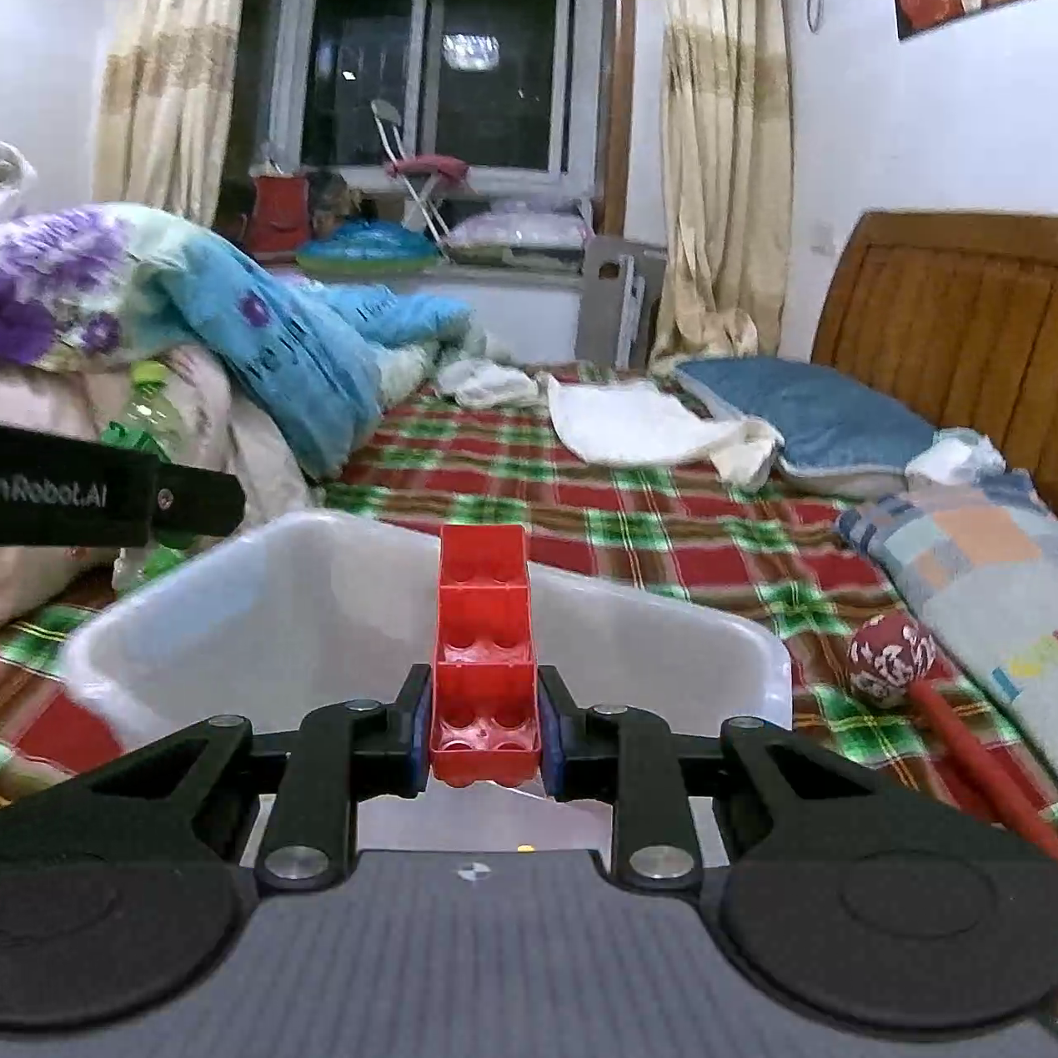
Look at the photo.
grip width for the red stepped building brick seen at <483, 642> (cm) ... 2.2
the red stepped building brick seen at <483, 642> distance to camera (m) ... 0.136
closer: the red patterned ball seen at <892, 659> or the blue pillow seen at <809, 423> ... red patterned ball
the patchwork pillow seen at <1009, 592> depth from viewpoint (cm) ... 44.1
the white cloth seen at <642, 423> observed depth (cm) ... 96.4
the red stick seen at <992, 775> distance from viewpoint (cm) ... 29.4
